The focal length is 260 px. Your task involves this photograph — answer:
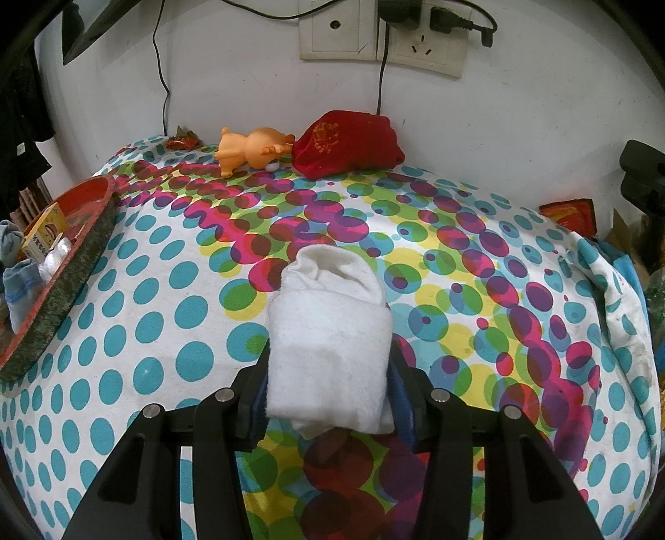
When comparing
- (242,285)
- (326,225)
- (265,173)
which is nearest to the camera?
(242,285)

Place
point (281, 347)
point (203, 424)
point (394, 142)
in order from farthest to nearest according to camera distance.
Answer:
1. point (394, 142)
2. point (281, 347)
3. point (203, 424)

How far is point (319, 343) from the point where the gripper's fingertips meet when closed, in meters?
0.05

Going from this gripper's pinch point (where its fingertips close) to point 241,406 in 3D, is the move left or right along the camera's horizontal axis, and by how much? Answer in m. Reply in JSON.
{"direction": "left", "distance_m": 0.030}

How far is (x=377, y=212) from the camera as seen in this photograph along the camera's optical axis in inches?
7.95

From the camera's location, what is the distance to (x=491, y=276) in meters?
0.16

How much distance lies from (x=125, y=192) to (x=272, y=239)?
0.875ft

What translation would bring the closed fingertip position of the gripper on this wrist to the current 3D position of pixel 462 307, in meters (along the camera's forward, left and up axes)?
(0.015, -0.080, 0.021)

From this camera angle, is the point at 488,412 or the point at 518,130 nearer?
the point at 488,412

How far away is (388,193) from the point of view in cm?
21.9

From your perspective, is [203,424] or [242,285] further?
[242,285]

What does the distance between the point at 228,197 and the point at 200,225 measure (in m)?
0.04

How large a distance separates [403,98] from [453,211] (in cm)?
12.8

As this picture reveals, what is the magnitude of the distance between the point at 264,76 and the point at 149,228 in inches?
8.63

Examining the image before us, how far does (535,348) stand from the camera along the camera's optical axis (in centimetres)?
12.2

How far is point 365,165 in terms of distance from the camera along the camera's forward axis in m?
0.23

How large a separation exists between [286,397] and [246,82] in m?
0.34

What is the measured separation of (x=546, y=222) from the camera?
207 millimetres

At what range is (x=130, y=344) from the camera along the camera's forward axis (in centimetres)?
12.5

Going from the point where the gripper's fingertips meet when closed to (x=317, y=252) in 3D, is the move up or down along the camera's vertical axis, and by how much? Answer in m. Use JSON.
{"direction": "up", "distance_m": 0.050}

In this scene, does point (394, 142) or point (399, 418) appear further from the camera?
point (394, 142)

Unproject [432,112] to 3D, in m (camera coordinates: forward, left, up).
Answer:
(0.203, -0.101, 0.172)

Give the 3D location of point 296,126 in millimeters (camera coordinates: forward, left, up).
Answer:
(271, 44, 190)

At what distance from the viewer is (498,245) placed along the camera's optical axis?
0.18 metres

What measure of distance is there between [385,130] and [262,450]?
10.44 inches

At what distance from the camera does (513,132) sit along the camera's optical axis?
177 millimetres

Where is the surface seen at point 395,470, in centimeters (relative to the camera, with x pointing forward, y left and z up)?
(9.0, -2.8, -8.4)
